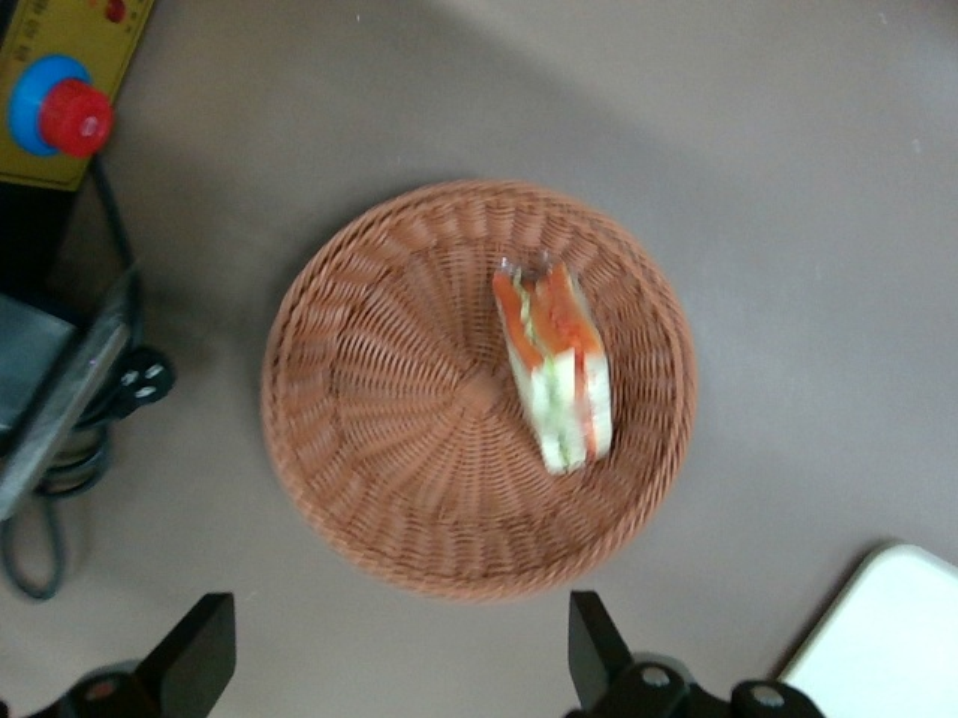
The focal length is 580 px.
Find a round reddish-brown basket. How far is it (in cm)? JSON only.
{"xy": [389, 421], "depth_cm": 42.5}
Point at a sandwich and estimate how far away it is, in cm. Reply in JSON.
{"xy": [554, 367], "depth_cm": 31.0}
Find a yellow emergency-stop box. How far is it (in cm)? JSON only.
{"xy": [62, 90], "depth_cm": 30.6}
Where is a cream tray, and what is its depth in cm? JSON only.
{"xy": [891, 628], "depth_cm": 50.3}
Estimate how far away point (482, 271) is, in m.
0.409
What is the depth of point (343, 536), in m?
0.405
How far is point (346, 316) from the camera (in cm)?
41.0
